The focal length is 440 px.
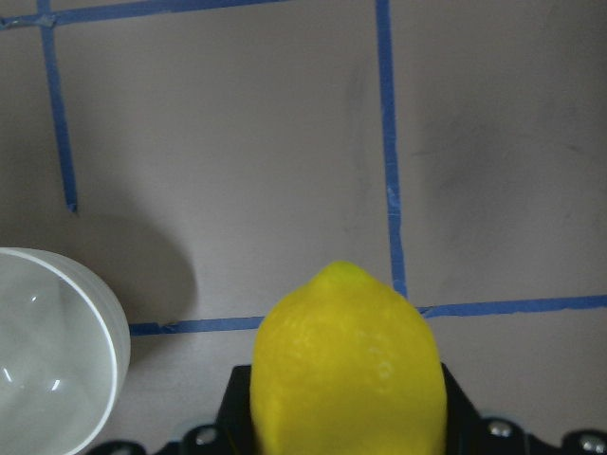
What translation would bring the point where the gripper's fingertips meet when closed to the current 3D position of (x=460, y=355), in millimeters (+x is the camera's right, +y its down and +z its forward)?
(107, 41, 178)

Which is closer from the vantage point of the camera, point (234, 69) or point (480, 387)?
point (234, 69)

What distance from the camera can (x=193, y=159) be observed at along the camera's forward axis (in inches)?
12.86

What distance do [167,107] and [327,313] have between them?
9.72 inches

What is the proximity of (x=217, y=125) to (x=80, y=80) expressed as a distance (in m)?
0.11

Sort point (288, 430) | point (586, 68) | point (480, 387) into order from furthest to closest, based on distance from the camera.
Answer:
1. point (480, 387)
2. point (586, 68)
3. point (288, 430)

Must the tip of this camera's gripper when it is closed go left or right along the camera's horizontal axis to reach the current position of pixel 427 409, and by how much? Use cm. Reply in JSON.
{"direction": "right", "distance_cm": 2.2}

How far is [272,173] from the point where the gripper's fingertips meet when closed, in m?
0.20

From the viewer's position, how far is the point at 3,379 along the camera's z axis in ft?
1.14

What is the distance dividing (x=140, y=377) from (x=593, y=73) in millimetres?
406

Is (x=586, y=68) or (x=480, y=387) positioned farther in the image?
(x=480, y=387)

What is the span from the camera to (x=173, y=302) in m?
0.34

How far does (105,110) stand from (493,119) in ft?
0.92

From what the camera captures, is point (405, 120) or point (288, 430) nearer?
point (288, 430)

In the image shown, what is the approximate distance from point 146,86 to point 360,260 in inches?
7.96

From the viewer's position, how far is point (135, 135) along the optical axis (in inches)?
12.84

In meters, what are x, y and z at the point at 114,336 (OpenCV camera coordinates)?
(-0.121, 0.069, 0.279)

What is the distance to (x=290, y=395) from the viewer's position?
12.0 centimetres

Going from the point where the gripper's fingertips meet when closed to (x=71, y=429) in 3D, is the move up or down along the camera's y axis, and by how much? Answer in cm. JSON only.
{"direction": "down", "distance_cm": 8.8}

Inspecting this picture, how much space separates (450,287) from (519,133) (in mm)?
121

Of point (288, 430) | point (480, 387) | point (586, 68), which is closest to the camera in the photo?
point (288, 430)

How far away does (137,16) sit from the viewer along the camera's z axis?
31.4 cm

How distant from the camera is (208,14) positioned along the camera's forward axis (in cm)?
31.1

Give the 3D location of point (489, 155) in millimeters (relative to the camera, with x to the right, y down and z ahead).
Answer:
(132, -51, 315)

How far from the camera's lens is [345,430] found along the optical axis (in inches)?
4.52

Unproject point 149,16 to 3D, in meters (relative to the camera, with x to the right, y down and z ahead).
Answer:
(-0.111, -0.150, 0.313)

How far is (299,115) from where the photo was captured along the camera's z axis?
0.32 m
